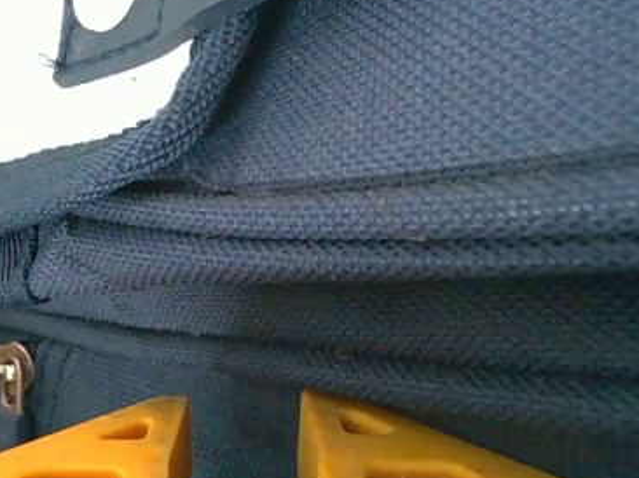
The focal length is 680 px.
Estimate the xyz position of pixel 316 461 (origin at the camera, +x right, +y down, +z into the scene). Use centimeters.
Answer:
(0.0, 2.5, 7.8)

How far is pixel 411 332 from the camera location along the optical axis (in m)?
0.082

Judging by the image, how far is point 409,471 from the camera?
0.246 feet

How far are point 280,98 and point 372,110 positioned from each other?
0.047 ft

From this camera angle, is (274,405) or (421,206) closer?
(421,206)

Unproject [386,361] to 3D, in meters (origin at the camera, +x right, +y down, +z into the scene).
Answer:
(0.008, 0.015, 0.086)

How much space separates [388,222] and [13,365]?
0.092 m

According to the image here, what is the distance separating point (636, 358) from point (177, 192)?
0.057m

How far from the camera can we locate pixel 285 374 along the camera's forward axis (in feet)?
0.308

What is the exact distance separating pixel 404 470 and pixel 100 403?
63 millimetres

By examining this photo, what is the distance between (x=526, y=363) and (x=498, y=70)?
0.031 m

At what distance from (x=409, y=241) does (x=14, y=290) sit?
0.076 metres

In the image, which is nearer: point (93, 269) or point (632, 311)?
point (632, 311)

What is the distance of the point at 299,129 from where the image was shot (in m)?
0.082

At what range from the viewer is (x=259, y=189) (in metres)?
0.085

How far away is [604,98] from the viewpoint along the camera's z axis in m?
0.063

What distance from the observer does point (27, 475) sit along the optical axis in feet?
0.229

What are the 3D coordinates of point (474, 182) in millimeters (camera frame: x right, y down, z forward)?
(15, -6, 68)

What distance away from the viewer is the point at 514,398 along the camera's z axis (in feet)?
0.251

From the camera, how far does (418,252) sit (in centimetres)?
7.2

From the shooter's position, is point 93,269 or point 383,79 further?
point 93,269
